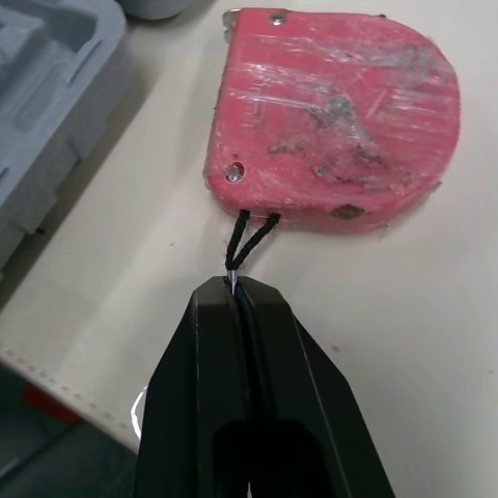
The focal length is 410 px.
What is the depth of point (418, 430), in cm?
8.4
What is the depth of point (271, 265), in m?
0.100
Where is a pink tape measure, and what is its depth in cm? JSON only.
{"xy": [335, 114], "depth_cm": 9.8}
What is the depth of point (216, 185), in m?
0.097
